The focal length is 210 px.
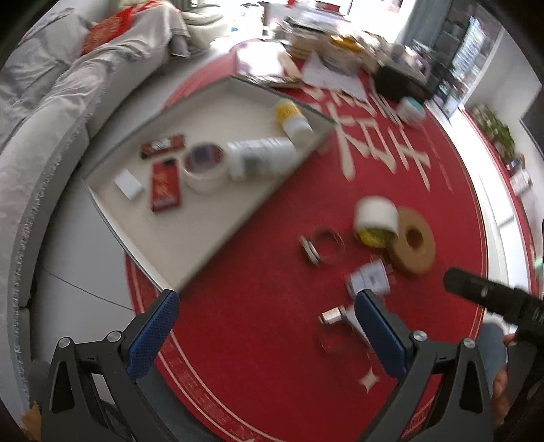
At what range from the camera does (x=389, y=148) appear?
291 millimetres

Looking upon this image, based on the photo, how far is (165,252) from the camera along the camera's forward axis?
0.633 feet

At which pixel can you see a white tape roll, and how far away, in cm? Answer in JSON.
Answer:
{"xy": [205, 167], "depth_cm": 21.2}

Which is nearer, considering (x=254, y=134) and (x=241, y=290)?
(x=241, y=290)

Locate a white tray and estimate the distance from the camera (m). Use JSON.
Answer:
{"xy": [211, 221], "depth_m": 0.209}

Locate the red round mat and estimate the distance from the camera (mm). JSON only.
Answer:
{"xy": [258, 340], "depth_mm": 172}

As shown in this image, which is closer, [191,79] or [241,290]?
[241,290]

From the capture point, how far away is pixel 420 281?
0.204 m

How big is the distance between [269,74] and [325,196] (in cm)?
27.4

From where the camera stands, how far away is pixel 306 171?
9.80 inches

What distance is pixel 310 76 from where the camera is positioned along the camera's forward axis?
0.360 meters

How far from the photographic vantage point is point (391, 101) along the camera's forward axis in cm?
37.3

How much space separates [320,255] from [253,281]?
0.072 meters

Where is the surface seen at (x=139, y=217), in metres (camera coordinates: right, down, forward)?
(-0.144, -0.017, 0.204)

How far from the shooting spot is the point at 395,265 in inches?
8.21

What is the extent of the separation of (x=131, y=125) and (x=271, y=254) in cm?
118.3

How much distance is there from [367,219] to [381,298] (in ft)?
0.292

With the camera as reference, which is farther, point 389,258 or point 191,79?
point 191,79

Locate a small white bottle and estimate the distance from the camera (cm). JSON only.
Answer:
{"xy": [371, 281], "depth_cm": 18.4}

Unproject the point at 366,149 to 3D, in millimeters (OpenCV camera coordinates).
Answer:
(154, -130, 281)

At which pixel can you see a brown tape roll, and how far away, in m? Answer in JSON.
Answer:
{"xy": [413, 245], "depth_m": 0.217}

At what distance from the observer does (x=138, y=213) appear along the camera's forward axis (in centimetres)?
20.6

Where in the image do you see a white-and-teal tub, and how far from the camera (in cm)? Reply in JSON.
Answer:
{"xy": [410, 109], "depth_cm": 30.3}
